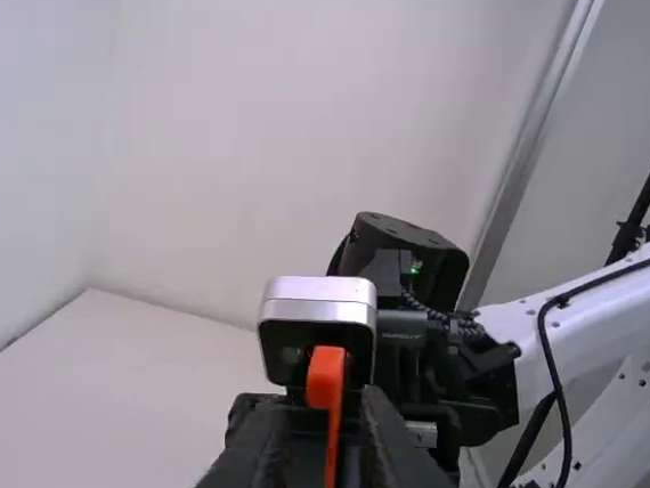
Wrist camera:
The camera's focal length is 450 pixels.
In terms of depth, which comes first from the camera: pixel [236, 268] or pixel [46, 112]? pixel [46, 112]
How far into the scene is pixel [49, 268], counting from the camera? 80.2 cm
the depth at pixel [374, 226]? 24.9 cm
